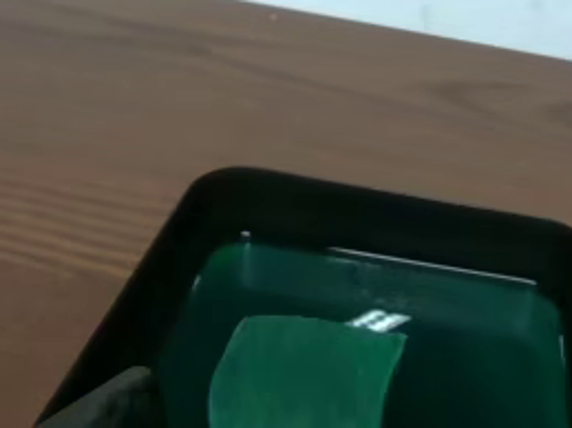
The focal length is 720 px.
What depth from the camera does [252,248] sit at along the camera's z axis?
0.363 metres

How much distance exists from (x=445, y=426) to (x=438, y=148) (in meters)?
0.208

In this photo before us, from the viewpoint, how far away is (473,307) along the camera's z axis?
0.333m

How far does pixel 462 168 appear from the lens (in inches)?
16.99

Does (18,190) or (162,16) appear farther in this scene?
(162,16)

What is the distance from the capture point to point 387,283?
13.63 inches

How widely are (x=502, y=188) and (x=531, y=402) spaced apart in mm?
158

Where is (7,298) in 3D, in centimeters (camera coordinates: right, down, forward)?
(-11.6, 3.5, 34.0)

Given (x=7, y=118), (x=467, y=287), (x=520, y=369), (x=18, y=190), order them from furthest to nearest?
1. (x=7, y=118)
2. (x=18, y=190)
3. (x=467, y=287)
4. (x=520, y=369)

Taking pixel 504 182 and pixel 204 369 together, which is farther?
pixel 504 182

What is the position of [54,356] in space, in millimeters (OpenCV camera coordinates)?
(-90, 56, 316)

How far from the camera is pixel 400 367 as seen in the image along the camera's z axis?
30.7 centimetres

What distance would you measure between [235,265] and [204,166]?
0.090 metres

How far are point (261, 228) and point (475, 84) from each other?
0.787 feet

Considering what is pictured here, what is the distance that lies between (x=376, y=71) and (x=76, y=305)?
0.936 feet

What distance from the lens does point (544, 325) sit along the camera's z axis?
1.065 feet

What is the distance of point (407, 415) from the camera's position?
0.289 m

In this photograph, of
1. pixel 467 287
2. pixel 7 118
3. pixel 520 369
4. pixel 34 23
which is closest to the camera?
pixel 520 369

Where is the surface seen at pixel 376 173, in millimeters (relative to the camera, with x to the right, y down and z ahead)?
(54, -24, 424)

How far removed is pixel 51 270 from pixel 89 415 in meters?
0.280

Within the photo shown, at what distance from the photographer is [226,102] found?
48.2 centimetres

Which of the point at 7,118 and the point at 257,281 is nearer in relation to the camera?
the point at 257,281

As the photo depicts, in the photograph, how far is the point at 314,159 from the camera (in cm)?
43.2
